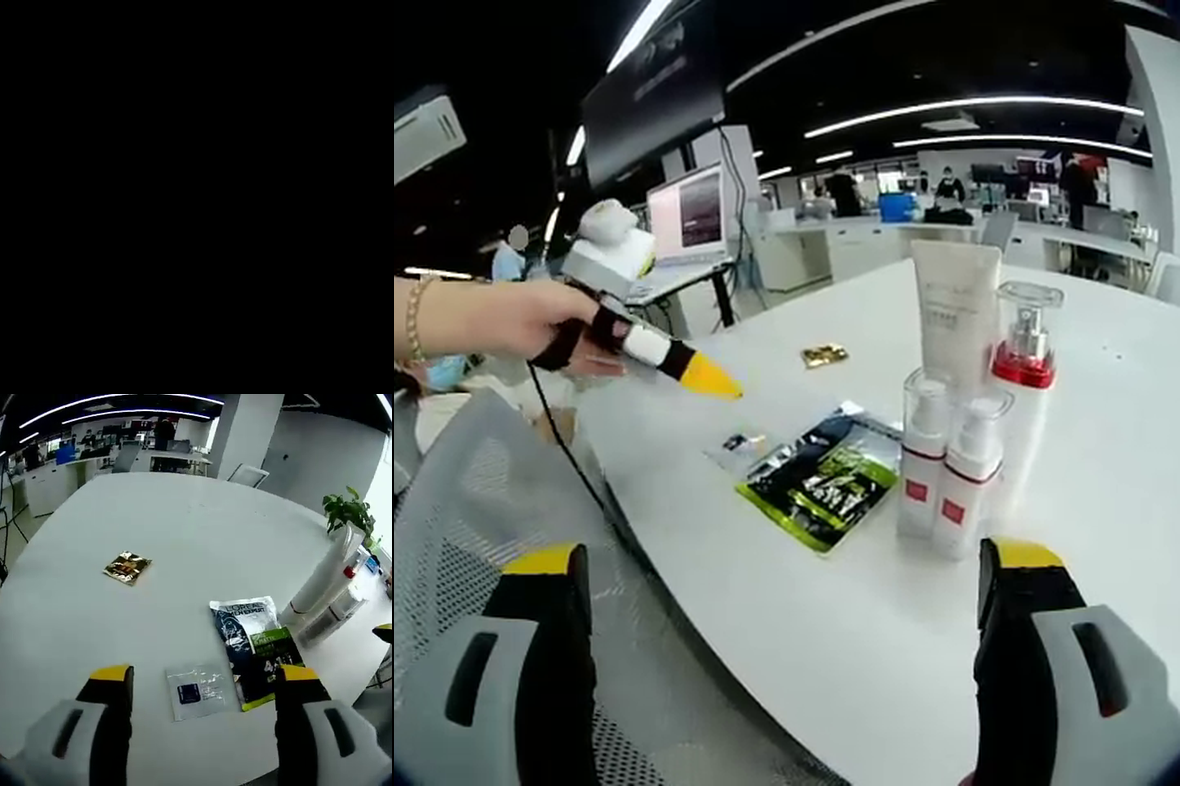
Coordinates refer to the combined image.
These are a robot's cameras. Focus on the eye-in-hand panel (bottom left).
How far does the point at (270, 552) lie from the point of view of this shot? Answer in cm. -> 40.3 cm
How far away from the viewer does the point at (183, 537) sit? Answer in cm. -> 36.6 cm
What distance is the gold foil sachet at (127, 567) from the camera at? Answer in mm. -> 276 mm
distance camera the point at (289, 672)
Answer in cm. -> 8.5 cm
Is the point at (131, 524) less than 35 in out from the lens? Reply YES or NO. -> YES
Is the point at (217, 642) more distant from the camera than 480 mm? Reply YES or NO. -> NO
